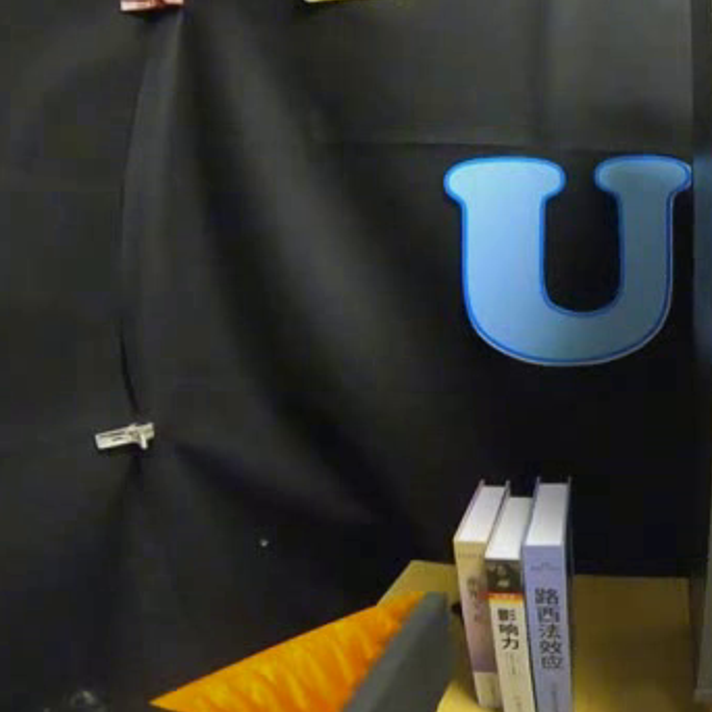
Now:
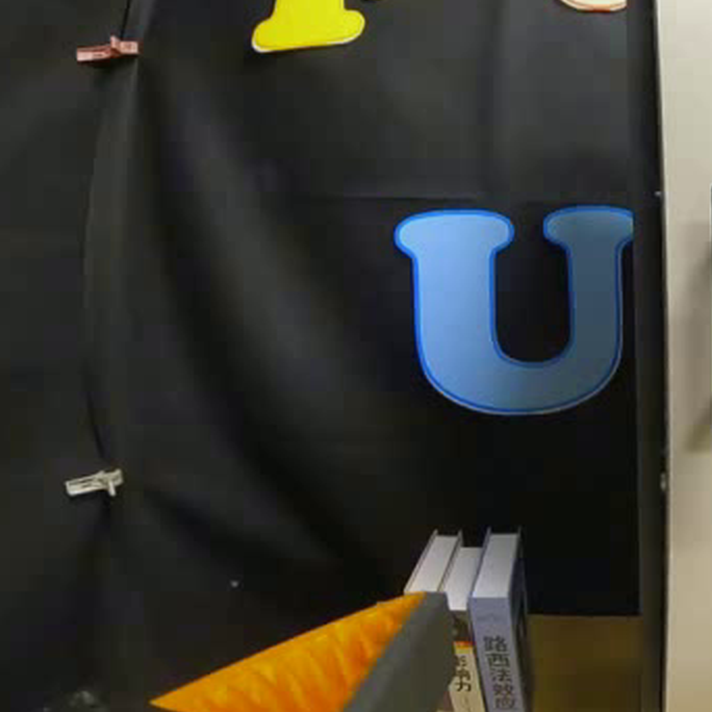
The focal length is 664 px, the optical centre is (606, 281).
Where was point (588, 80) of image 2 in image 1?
[640, 32]
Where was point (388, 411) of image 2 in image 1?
[433, 361]
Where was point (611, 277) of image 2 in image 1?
[662, 227]
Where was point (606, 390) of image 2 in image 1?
[655, 341]
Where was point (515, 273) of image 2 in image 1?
[565, 222]
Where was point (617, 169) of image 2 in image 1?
[671, 119]
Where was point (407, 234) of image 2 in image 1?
[456, 181]
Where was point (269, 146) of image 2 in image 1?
[315, 94]
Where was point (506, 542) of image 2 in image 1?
[557, 491]
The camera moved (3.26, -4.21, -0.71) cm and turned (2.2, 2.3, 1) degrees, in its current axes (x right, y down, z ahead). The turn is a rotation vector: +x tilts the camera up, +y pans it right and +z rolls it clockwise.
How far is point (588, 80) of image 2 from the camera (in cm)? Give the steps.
Same point in image 1: (640, 32)
Lens distortion: too large to triangulate
Depth by eye ≈ 88.5 cm
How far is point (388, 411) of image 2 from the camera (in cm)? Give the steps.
Same point in image 1: (433, 361)
Lens distortion: too large to triangulate
Depth by eye ≈ 85.9 cm
